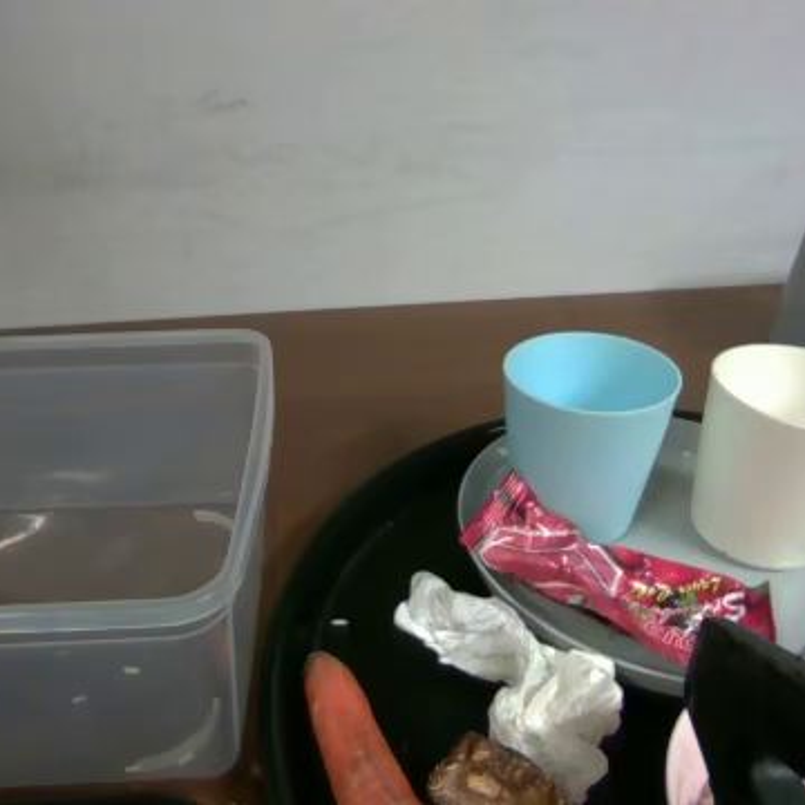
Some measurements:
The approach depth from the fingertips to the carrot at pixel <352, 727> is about 10.4cm.
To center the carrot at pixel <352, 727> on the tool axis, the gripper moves 0.4cm to the right and 13.7cm down.
